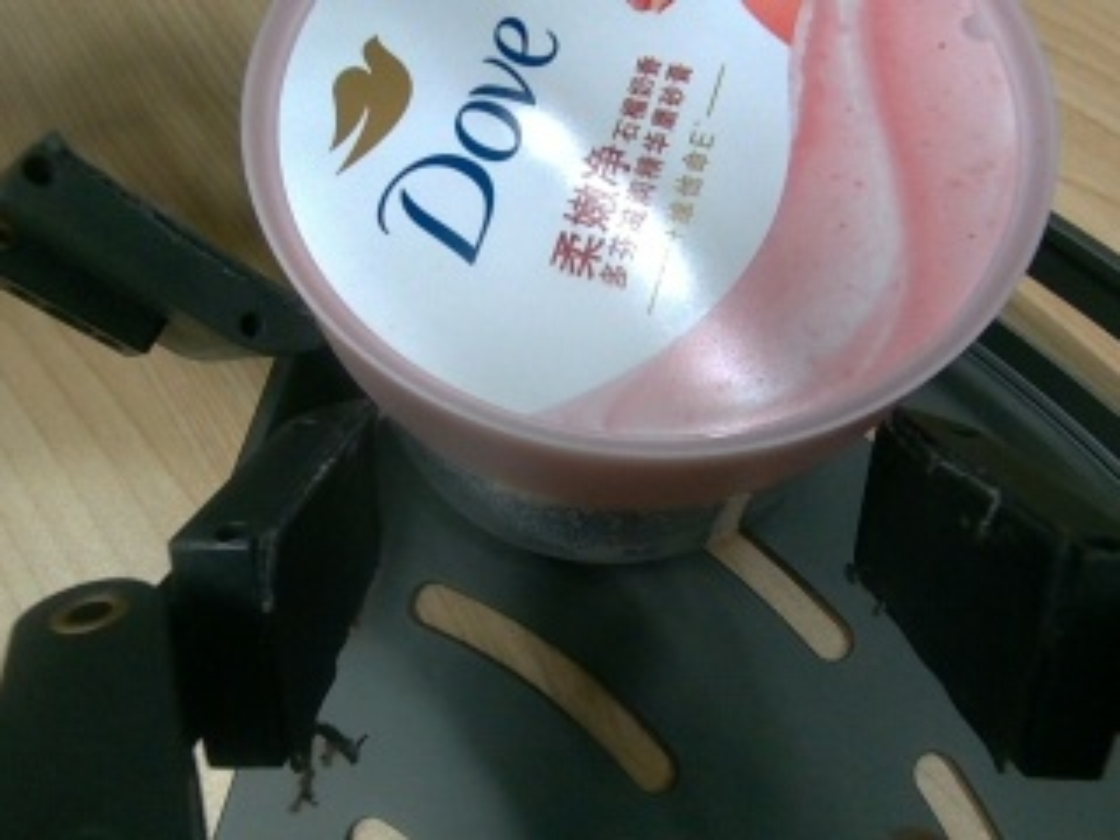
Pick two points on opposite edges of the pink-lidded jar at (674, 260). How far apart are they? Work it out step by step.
Physical size ≈ 8.4 cm
Edges: (281, 260), (1027, 260)
Size in the image = 1027 - 281 = 746 px
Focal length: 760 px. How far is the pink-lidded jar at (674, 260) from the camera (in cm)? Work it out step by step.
Depth = focal length · physical size / size in the image = 760 · 8.4 / 746 = 8.6 cm
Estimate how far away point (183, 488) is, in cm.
15.1
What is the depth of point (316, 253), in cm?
8.6
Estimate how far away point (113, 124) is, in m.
0.19
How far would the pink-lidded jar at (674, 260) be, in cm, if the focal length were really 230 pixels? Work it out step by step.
Depth = focal length · physical size / size in the image = 230 · 8.4 / 746 = 2.6 cm
